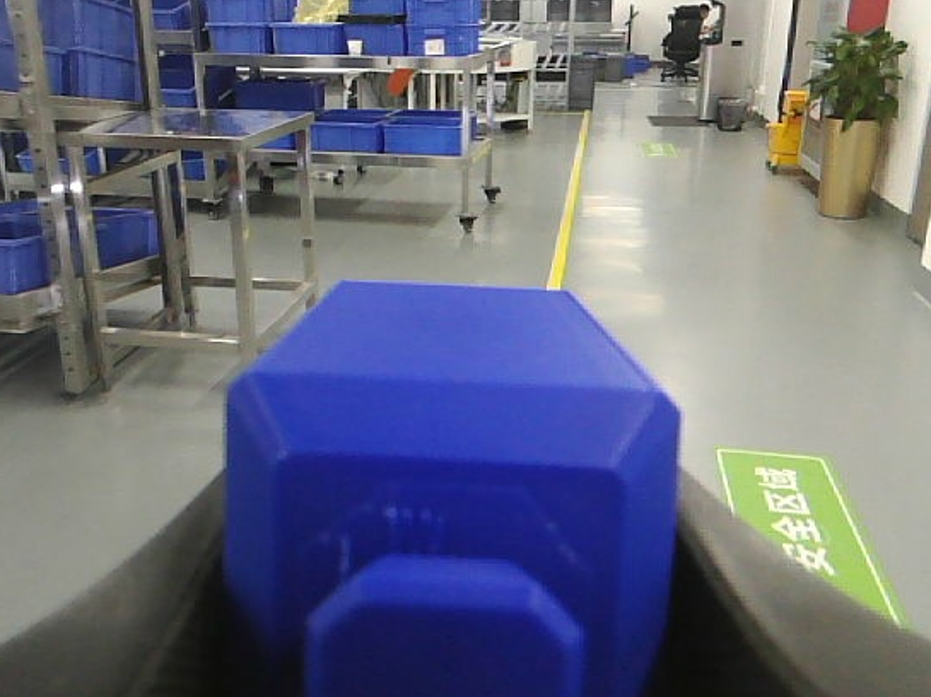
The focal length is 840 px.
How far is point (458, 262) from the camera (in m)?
3.851
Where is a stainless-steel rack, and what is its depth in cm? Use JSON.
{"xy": [45, 169], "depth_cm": 227.4}
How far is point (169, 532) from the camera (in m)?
0.096
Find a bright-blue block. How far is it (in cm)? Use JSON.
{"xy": [451, 494], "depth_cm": 7.6}
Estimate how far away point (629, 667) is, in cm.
8.3
